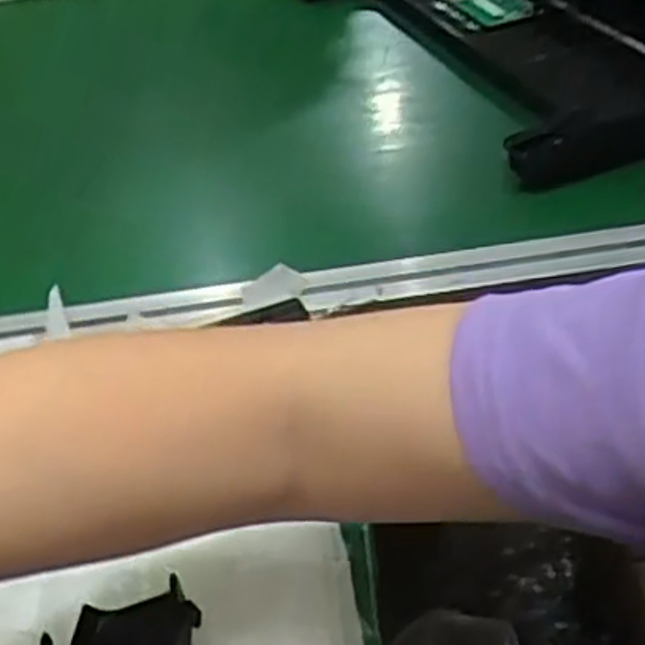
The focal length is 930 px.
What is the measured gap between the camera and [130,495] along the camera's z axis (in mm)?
287

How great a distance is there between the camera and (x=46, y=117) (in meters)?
1.15

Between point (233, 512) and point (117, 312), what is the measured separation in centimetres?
30.8

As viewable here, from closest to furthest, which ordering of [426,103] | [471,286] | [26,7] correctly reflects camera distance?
[471,286] → [426,103] → [26,7]

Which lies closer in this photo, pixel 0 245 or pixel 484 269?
pixel 484 269

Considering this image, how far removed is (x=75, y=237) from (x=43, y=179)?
9.2cm

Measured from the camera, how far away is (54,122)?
3.735 ft

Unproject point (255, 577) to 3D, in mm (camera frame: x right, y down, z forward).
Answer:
(-30, 115, 415)

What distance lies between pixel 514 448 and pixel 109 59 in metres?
0.93

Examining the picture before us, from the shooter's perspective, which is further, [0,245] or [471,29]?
[0,245]

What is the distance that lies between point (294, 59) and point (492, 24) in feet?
0.72

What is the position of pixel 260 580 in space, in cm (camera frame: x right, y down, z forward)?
(-2.8, 11.6, 41.4)

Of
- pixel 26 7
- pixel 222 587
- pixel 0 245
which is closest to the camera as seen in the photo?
pixel 222 587

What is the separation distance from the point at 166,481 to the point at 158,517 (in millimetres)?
16

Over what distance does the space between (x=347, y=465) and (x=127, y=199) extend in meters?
0.91

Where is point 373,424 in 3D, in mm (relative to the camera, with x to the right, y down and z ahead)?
(17, 33, 298)

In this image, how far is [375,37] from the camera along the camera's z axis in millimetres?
838

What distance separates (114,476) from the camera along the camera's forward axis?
0.925ft

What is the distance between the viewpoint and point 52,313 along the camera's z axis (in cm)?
58.8

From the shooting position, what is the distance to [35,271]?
1280 millimetres

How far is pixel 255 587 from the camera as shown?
41.2 cm

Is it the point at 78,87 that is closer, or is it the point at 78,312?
the point at 78,312

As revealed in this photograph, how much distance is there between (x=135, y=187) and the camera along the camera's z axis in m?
1.15
